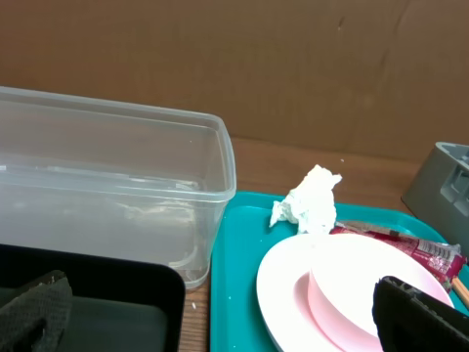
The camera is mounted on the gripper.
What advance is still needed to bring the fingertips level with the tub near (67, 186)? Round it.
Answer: About 14 cm.
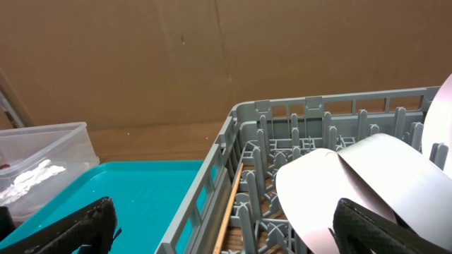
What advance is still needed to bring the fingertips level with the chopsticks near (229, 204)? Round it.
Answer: About 18 cm.
